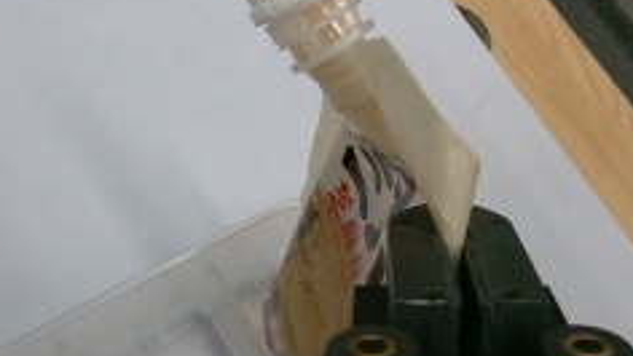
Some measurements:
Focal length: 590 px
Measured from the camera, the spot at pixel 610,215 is 12 in away.
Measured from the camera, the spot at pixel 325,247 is 6 in away.
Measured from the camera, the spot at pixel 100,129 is 11 in away.
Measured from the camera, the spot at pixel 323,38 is 4 in away.
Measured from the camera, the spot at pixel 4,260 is 10 in away.
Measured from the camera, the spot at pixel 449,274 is 3 in away.
